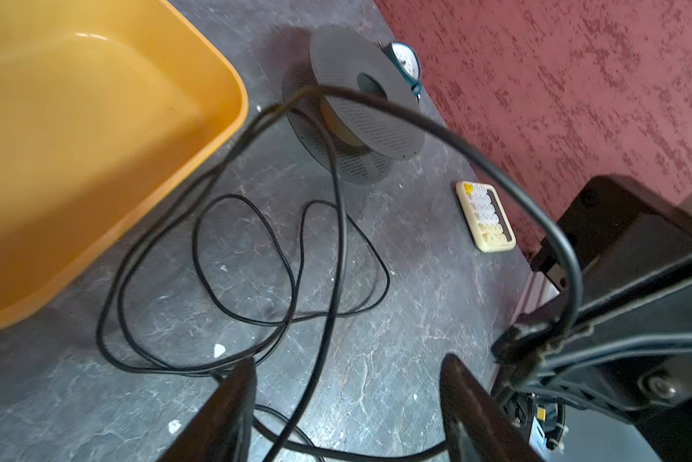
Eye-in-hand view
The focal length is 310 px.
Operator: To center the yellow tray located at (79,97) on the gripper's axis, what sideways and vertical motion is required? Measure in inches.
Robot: 8.2 inches to the left, then 1.7 inches up
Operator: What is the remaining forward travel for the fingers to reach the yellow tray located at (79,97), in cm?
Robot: 19.1 centimetres
